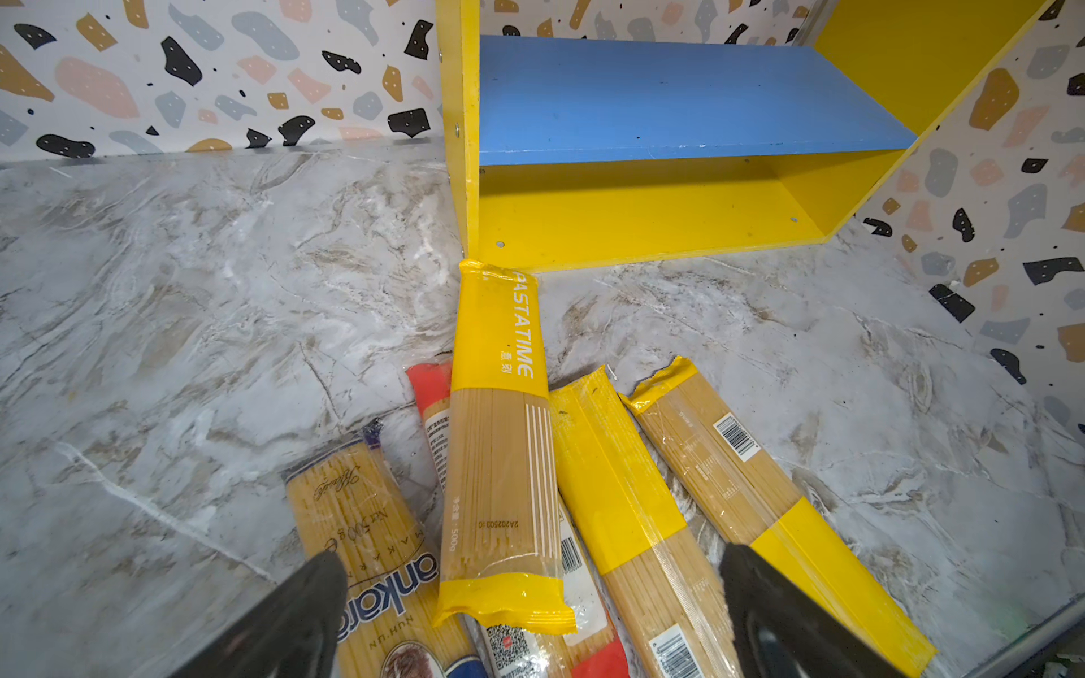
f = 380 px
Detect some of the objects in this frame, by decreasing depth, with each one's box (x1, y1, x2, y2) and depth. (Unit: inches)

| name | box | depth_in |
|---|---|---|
| yellow and blue shelf | [437, 0, 1043, 271] | 13.0 |
| yellow pasta package | [623, 356, 936, 678] | 12.7 |
| yellow pasta package | [550, 368, 741, 678] | 10.9 |
| yellow pasta package | [283, 429, 486, 678] | 10.9 |
| yellow pasta package | [406, 360, 628, 678] | 10.1 |
| yellow pasta package | [435, 260, 576, 635] | 9.7 |

